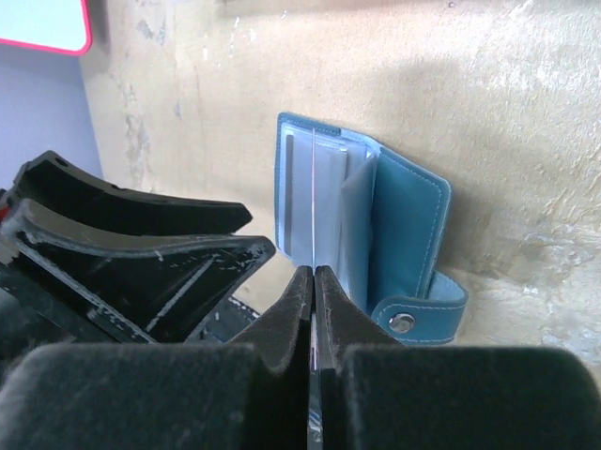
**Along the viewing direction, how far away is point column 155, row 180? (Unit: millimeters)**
501

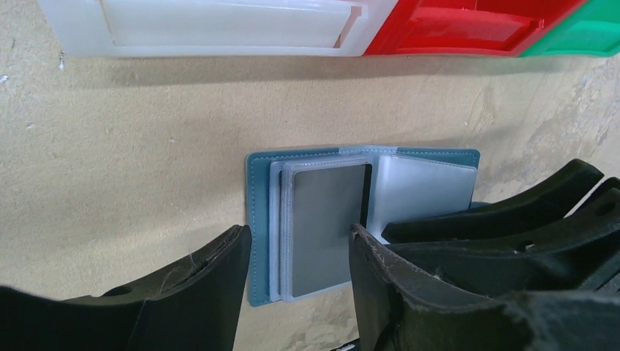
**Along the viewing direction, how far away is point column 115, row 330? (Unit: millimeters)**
47

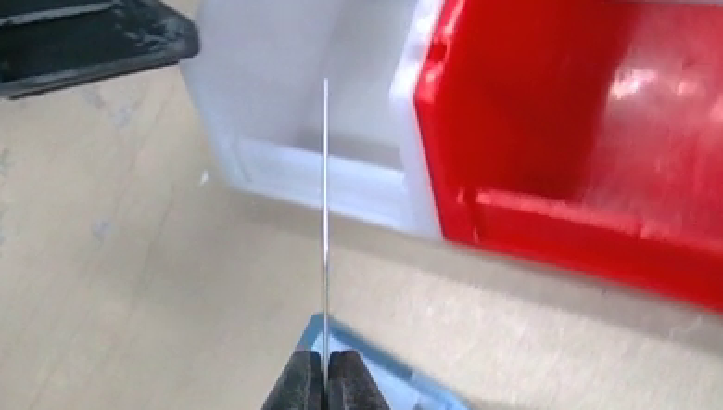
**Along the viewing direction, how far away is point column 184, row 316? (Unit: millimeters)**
418

